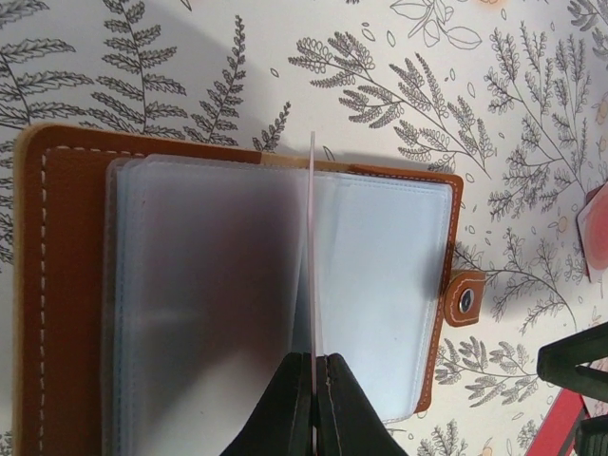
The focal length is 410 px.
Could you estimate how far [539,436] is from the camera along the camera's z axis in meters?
0.250

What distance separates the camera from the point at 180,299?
0.107m

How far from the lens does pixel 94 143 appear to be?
0.329 ft

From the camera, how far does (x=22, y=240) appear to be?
9.6 centimetres

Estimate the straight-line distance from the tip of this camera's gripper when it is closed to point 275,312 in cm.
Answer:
3.4

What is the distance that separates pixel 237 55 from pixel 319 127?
35 mm

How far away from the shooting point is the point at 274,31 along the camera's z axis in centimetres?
12.3

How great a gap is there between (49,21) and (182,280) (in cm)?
6.9

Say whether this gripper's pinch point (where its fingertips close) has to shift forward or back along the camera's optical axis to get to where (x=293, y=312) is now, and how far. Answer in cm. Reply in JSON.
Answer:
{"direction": "forward", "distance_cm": 3.7}

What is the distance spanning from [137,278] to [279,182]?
0.153 ft

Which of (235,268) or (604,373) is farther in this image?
(604,373)

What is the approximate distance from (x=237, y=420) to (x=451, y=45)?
0.516 feet

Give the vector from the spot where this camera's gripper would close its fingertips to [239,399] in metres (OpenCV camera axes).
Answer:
(-0.022, 0.018, 0.029)

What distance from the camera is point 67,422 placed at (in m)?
0.107

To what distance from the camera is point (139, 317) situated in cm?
10.2

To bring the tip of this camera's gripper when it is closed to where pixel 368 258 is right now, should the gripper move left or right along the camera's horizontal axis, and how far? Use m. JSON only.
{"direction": "right", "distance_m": 0.019}

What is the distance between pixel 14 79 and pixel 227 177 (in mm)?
53

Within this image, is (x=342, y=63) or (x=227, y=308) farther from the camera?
(x=342, y=63)

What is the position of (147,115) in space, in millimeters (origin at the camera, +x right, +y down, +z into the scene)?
(-42, -30, 110)

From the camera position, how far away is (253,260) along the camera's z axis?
118 mm

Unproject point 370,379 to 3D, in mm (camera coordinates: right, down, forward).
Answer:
(25, 58, 156)

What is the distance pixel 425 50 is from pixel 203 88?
0.289ft

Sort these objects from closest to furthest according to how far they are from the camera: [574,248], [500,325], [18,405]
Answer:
1. [18,405]
2. [500,325]
3. [574,248]

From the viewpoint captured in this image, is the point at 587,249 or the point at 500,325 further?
the point at 587,249

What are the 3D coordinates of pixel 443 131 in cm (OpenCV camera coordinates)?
(5.7, -3.9, 16.6)

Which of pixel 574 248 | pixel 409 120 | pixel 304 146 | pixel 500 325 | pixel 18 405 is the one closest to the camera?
pixel 18 405

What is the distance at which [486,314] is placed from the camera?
201mm
